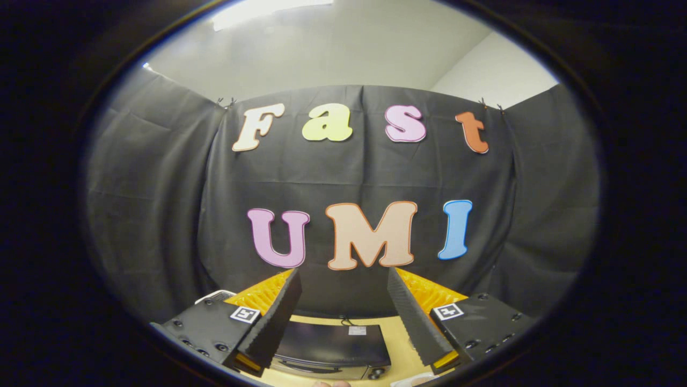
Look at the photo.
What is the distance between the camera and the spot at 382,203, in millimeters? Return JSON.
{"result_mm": 682}
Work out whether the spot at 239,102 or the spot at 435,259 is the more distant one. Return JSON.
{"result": "spot at 239,102"}
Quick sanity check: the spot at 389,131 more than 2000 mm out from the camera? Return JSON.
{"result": false}
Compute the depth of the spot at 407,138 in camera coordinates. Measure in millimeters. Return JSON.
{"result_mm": 694}
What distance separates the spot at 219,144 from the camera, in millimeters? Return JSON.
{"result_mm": 751}
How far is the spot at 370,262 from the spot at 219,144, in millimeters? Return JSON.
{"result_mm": 1044}
